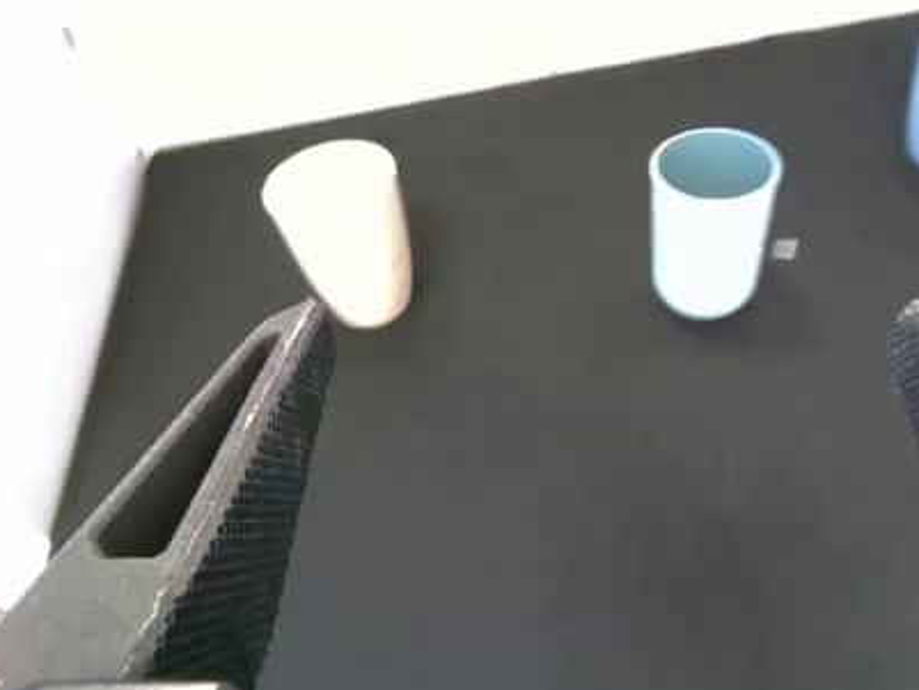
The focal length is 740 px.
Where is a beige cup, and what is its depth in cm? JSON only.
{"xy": [331, 193], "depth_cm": 45.6}
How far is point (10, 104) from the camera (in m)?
0.503
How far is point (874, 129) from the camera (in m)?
0.594
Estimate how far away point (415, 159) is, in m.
0.638
